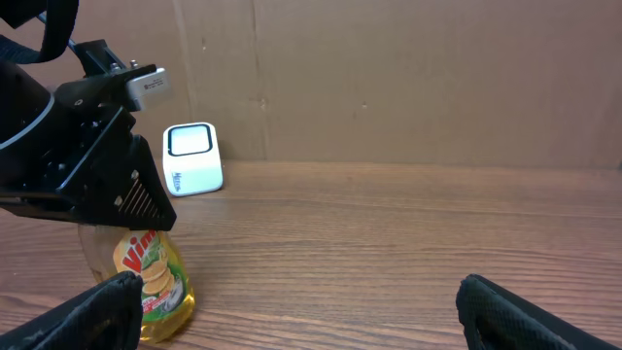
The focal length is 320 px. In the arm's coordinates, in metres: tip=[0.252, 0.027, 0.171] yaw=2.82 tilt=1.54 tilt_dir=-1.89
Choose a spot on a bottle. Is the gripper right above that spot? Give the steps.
Bottle: at (141, 252)
Where the gripper would land: below the picture
Error right in the picture ≈ -0.126 m
Error up in the picture ≈ 0.112 m
Picture right, in the arm's axes = (cos(yaw), sin(yaw)) = (cos(2.82), sin(2.82)) = (-0.949, 0.316)
Picture up, in the arm's axes = (-sin(yaw), cos(yaw)) = (-0.316, -0.949)
Move = error right × picture right + error up × picture up = -0.126 × (-0.949, 0.316) + 0.112 × (-0.316, -0.949) = (0.084, -0.146) m
Target = tip + move = (0.252, 0.027) + (0.084, -0.146) = (0.336, -0.119) m
Length of the move = √(0.084² + (-0.146)²) = 0.168 m
Lined up (within 0.02 m)? 0.168 ≥ 0.02, so no
